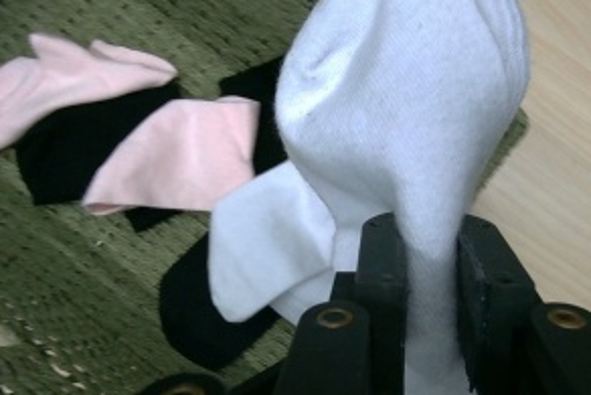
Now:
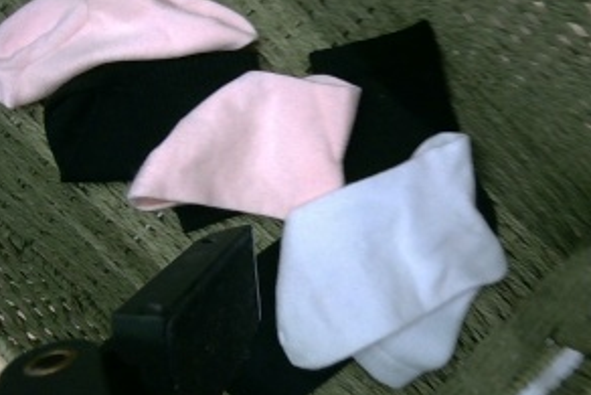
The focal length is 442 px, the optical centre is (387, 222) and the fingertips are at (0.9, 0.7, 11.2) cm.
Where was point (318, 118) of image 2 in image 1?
[228, 129]
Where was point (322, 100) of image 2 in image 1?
[229, 115]
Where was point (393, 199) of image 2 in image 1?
[293, 182]
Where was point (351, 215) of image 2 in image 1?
[260, 199]
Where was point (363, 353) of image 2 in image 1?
[278, 302]
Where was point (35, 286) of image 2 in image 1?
[20, 288]
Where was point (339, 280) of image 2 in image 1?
[254, 248]
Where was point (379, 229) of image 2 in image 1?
[283, 207]
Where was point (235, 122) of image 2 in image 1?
[164, 140]
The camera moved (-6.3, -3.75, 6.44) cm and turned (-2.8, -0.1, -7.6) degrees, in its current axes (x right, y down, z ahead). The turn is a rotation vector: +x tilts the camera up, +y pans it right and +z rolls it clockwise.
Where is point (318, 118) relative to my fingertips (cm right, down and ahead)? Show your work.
Match in image 1: (228, 129)
Lens distortion: small
Without the rotation = (228, 129) rotated by (2.8, 0.1, 7.6) degrees = (242, 86)
Parallax in x = 242 - 318 = -76 px
Pixels from centre = 242 - 387 = -145 px
Depth = (focal length * move right - pixels from centre * move ahead) / parallax = (442 * (-6.3) - (-145) * 6.44) / (-76) = (-2784.6 - (-933.8)) / (-76) = -1850.8 / (-76) = 24.4 cm
Right of the camera = (x - centre x) * depth / focal length = (318 - 387) * 24.4 / 442 = -3.8 cm
Down from the camera = (y - centre y) * depth / focal length = (118 - 222) * 24.4 / 442 = -5.7 cm
From the fingertips = (right, down, depth) - fingertips = (-3.8, -5.7, 24.4) - (0.9, 0.7, 11.2) = (-4.7, -6.4, 13.2) cm
Between the fingers? no
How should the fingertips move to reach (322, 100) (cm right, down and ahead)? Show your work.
Match in image 1: (229, 115)
Lens distortion: small
Without the rotation = (229, 115) rotated by (2.8, 0.1, 7.6) degrees = (245, 72)
Parallax in x = 245 - 322 = -77 px
Pixels from centre = 245 - 387 = -142 px
Depth = (focal length * move right - pixels from centre * move ahead) / parallax = (442 * (-6.3) - (-142) * 6.44) / (-77) = (-2784.6 - (-914.48)) / (-77) = -1870.12 / (-77) = 24.3 cm
Right of the camera = (x - centre x) * depth / focal length = (322 - 387) * 24.3 / 442 = -3.6 cm
Down from the camera = (y - centre y) * depth / focal length = (100 - 222) * 24.3 / 442 = -6.7 cm
From the fingertips = (right, down, depth) - fingertips = (-3.6, -6.7, 24.3) - (0.9, 0.7, 11.2) = (-4.5, -7.4, 13.1) cm
Between the fingers? no
